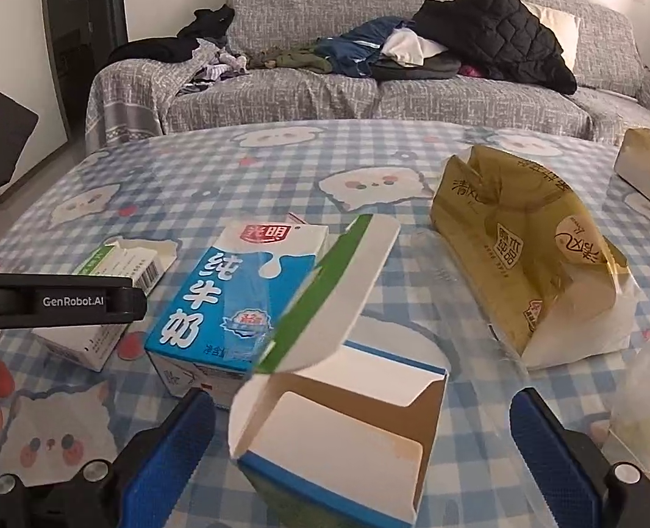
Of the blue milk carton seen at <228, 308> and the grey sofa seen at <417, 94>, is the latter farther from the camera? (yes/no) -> Yes
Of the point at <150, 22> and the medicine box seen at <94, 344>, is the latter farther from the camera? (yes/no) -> No
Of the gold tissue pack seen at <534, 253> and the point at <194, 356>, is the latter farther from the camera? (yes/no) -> No
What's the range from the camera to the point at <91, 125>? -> 97.4 centimeters
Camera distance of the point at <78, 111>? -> 300.6 centimeters
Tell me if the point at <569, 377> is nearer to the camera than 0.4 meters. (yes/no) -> Yes
